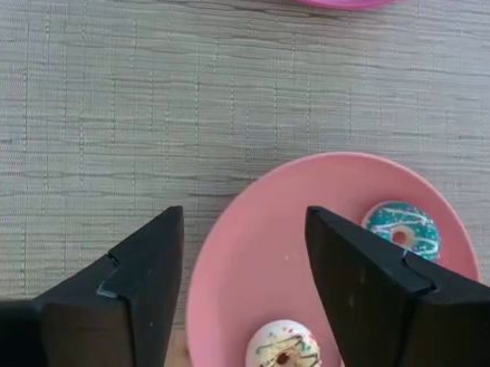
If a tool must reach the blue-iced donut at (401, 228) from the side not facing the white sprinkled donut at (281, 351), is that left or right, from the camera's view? right
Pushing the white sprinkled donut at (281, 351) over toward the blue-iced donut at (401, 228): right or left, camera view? right
